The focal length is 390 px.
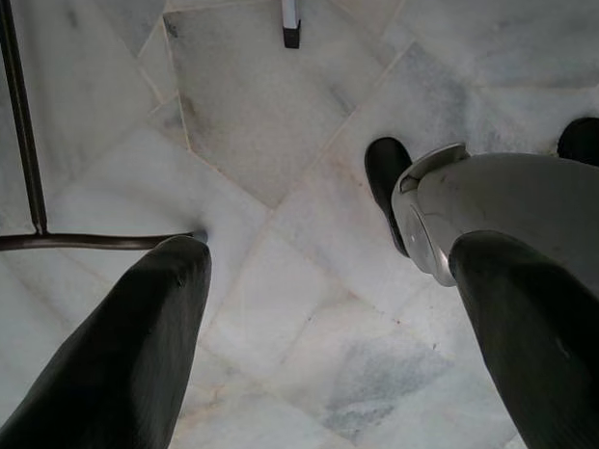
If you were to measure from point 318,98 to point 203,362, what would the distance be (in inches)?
20.32

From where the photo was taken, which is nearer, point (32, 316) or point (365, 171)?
point (365, 171)

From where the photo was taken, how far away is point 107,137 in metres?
0.656

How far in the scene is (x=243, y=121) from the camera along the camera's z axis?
2.053 feet

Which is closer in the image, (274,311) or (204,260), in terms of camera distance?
(204,260)

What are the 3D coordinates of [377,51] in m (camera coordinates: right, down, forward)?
(0.117, -0.261, 0.582)

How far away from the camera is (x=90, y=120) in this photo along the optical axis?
65.3cm

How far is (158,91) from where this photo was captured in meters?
0.630

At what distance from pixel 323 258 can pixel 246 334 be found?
203 mm

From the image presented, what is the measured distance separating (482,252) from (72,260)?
77.7cm

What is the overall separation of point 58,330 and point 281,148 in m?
0.560

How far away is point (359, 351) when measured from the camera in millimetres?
690

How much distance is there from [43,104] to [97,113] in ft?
0.310

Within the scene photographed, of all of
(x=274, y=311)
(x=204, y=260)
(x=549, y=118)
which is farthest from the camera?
(x=274, y=311)

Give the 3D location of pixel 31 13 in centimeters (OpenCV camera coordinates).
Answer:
(-42.6, -33.6, 62.4)

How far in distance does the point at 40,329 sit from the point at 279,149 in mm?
586

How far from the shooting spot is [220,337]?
0.714 metres

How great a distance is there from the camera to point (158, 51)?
2.024ft

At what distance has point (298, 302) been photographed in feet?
2.236

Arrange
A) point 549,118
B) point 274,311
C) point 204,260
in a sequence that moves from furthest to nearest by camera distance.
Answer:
point 274,311, point 549,118, point 204,260

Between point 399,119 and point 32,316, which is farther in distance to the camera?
point 32,316

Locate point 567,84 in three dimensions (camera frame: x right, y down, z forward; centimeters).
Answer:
(39.5, -20.7, 56.4)

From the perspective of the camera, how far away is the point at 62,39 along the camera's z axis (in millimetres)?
628
